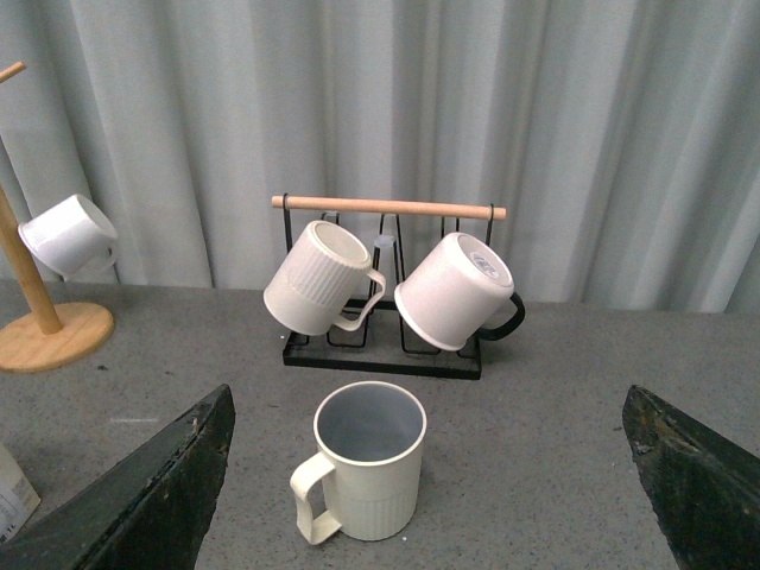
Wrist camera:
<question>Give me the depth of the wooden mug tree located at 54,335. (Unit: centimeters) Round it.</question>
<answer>Depth: 57 centimeters.</answer>
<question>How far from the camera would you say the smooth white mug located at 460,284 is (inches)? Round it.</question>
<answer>17 inches, roughly.</answer>
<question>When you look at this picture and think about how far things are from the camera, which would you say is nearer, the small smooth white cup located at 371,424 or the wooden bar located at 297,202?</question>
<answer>The small smooth white cup is nearer the lens.</answer>
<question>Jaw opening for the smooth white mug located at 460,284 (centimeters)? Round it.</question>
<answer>Just about 11 centimeters.</answer>
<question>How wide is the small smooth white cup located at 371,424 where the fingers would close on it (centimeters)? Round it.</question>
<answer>8 centimeters</answer>
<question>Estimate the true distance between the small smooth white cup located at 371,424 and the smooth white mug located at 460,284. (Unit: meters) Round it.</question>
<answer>About 0.15 meters.</answer>
